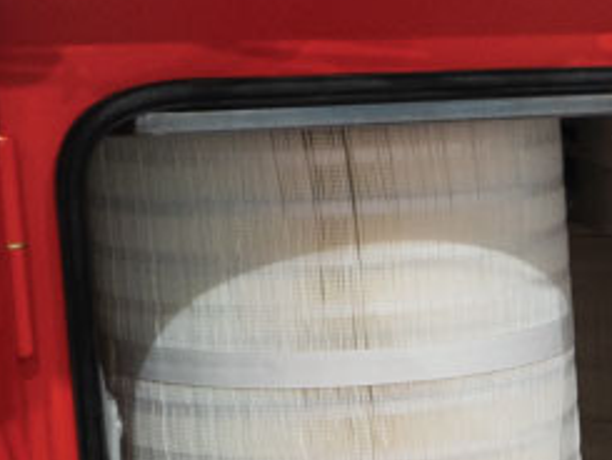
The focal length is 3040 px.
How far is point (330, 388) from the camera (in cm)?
223.3
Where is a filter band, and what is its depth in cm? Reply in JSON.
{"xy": [343, 361], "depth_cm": 223.0}
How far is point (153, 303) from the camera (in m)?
2.246
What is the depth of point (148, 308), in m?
2.249
